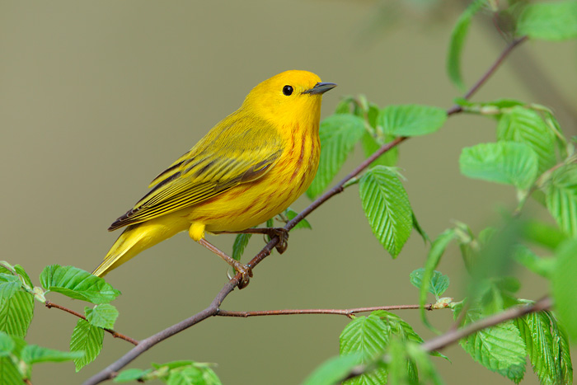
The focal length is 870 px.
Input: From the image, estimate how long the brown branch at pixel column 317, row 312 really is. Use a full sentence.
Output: The actual length of the brown branch at pixel column 317, row 312 is close to 3.0 inches.
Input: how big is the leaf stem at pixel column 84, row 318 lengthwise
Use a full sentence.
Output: At full length, the leaf stem at pixel column 84, row 318 measures close to 1.3 inches.
